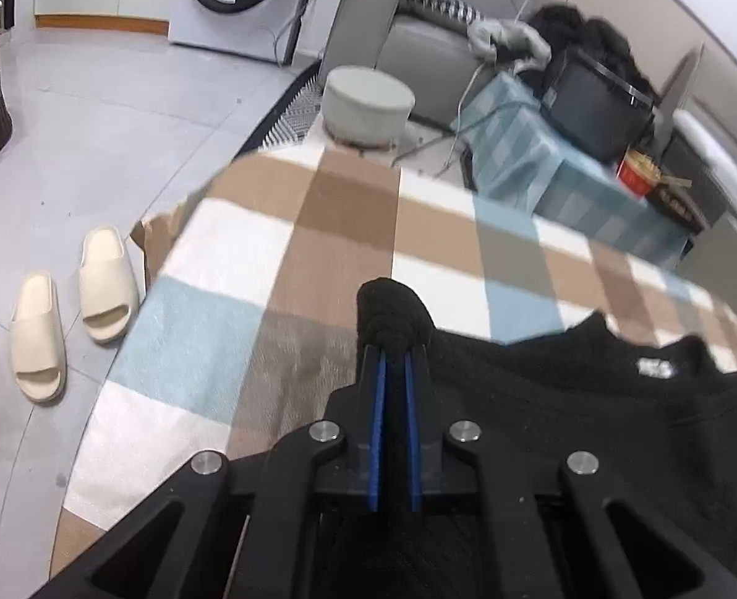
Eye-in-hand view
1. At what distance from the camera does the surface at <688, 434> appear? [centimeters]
Depth: 19.8 centimeters.
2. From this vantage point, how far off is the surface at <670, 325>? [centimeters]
It's 32.8 centimeters away.
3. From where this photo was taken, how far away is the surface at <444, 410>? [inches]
Around 3.5 inches.
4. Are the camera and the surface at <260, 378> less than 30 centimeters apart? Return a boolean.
True
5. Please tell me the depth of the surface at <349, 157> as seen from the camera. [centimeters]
Roughly 31.8 centimeters.
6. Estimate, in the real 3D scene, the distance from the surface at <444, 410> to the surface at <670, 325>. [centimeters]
The distance is about 39.4 centimeters.
